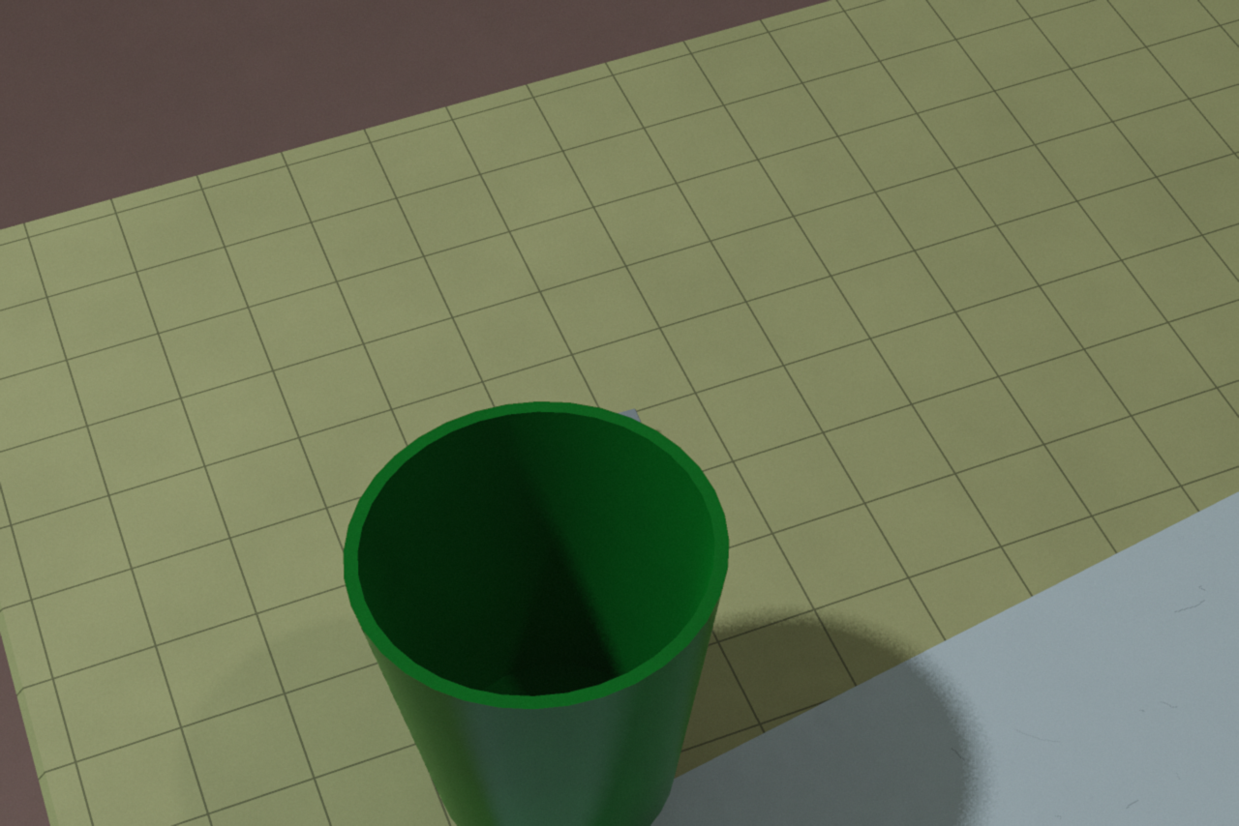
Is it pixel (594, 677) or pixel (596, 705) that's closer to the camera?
pixel (596, 705)
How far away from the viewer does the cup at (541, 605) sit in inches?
21.3 in
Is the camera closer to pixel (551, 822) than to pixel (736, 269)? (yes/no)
yes
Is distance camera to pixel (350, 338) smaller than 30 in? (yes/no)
yes
